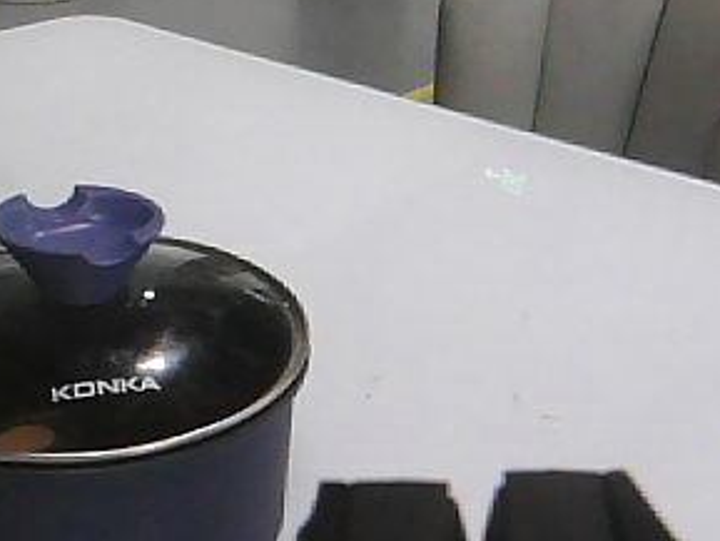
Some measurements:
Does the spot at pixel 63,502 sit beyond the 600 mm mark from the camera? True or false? False.
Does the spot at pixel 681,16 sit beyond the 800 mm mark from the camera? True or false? True.
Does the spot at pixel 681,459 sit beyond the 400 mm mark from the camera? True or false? True.
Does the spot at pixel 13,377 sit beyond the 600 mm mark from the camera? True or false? False.
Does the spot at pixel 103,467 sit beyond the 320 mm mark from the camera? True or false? True.
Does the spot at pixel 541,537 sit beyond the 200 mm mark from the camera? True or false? False.
